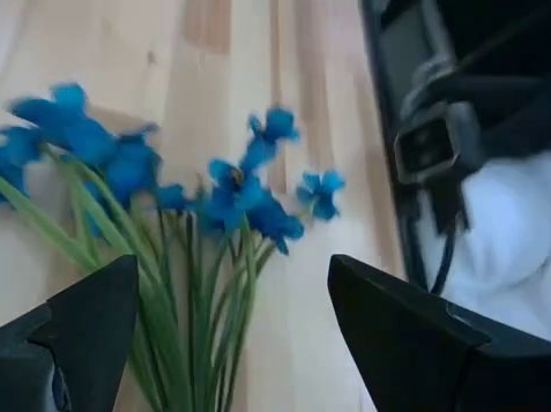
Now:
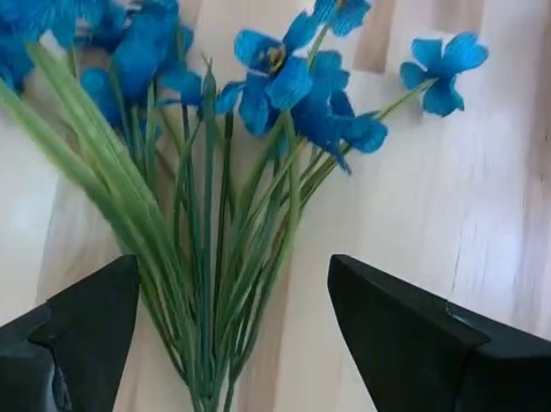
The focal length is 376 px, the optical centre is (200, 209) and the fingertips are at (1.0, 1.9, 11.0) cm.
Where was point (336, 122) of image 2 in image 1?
[276, 218]
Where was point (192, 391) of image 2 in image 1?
out of view
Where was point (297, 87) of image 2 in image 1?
[255, 193]
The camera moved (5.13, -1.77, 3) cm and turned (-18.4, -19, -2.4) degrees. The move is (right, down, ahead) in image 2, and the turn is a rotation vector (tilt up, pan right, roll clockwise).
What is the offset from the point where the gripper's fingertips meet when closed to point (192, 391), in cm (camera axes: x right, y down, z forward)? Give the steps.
In image 1: out of view, so can't triangulate
Depth by eye ≈ 14.4 cm
Right of the camera = (x - centre x) · depth / focal length = (192 - 200) · 14.4 / 376 = -0.3 cm
Down from the camera = (y - centre y) · depth / focal length = (391 - 209) · 14.4 / 376 = 7.0 cm
From the fingertips = (right, down, depth) - fingertips = (-0.3, 7.0, 14.4) - (1.0, 1.9, 11.0) = (-1.3, 5.1, 3.4) cm
Between the fingers? no
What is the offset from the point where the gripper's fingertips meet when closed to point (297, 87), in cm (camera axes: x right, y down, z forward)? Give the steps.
In image 1: (255, 193)
Lens distortion: small
With the camera's turn undone = (255, 193) rotated by (18.4, 19, 2.4) degrees = (409, 61)
Parallax in x = 409 - 297 = 112 px
Pixels from centre = 409 - 200 = 209 px
Depth = (focal length · move right - pixels from centre · move ahead) / parallax = (376 · 5.13 - 209 · 3) / 112 = (1928.88 - 627) / 112 = 1301.88 / 112 = 11.6 cm
Right of the camera = (x - centre x) · depth / focal length = (297 - 200) · 11.6 / 376 = 3.0 cm
Down from the camera = (y - centre y) · depth / focal length = (87 - 209) · 11.6 / 376 = -3.8 cm
From the fingertips = (right, down, depth) - fingertips = (3.0, -3.8, 11.6) - (1.0, 1.9, 11.0) = (2.0, -5.7, 0.6) cm
Between the fingers? no
